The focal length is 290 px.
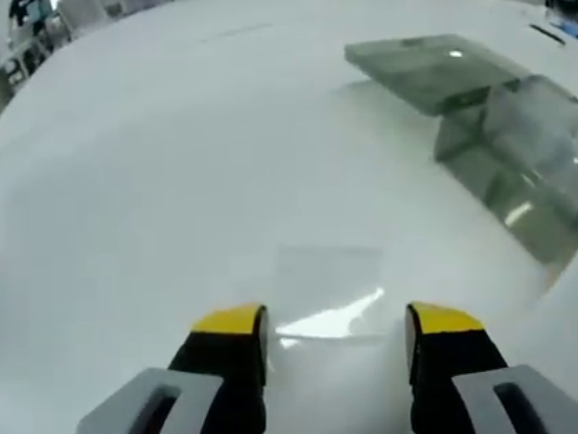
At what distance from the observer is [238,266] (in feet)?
0.513

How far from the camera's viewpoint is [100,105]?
30.0 cm

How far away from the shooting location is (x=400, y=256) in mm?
148

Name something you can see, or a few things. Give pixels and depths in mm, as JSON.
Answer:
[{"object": "tabletop", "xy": [154, 162], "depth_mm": 216}, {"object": "divider", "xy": [322, 272], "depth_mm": 149}]

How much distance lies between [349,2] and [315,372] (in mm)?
661

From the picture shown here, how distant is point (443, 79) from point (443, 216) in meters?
0.128

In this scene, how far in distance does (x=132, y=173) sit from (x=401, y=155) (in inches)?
8.19

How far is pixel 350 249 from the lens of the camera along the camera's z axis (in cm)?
15.5

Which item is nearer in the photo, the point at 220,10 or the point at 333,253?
the point at 333,253

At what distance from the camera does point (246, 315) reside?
10.3cm

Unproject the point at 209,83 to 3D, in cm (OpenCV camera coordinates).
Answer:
(-9.1, -14.1, 28.9)

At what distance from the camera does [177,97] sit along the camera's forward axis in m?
0.278

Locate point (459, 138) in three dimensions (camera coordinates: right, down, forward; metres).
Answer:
(0.104, -0.046, 0.154)

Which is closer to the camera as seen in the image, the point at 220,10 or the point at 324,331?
the point at 324,331

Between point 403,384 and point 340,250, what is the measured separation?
7.7 cm

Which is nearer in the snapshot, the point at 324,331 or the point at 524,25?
the point at 324,331

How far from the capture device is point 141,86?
0.313m

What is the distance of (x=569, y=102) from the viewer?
6.26 inches
